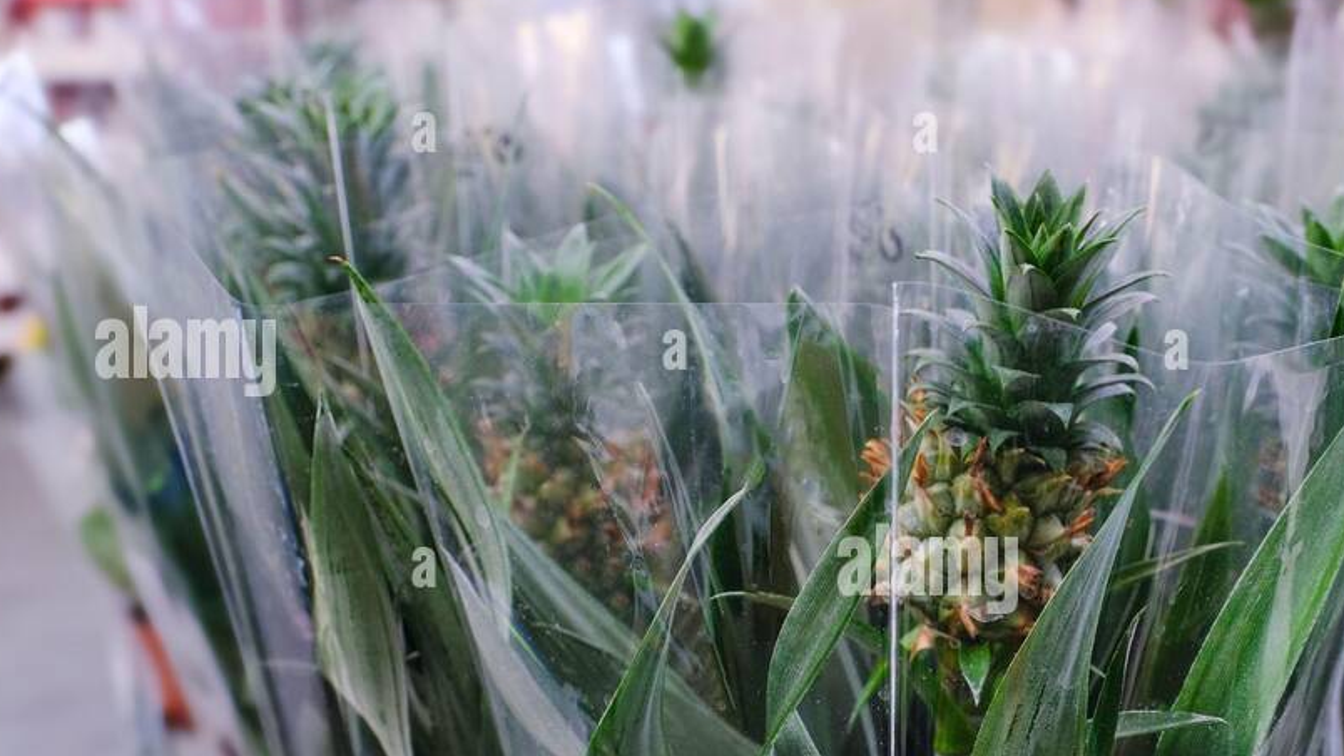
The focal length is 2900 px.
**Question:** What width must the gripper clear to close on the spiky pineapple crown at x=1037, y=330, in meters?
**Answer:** 0.079 meters wide.

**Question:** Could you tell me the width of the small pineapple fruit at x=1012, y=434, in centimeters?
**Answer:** Best guess: 6.4 centimeters.

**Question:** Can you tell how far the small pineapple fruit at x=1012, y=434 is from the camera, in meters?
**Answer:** The small pineapple fruit at x=1012, y=434 sits about 0.841 meters away.

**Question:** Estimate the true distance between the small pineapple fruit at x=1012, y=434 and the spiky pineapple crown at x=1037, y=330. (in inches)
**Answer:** approx 1.2 inches

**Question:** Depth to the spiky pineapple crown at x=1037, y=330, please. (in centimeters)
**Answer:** Approximately 83.8 centimeters.

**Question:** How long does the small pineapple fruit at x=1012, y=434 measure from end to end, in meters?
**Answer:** 0.153 meters or so.

